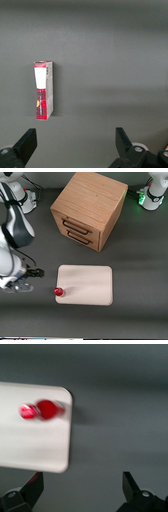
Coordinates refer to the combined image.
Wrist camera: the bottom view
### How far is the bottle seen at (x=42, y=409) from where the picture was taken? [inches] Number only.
10.9

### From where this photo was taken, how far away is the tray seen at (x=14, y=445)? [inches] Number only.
17.6

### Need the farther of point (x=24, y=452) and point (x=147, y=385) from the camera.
point (x=24, y=452)

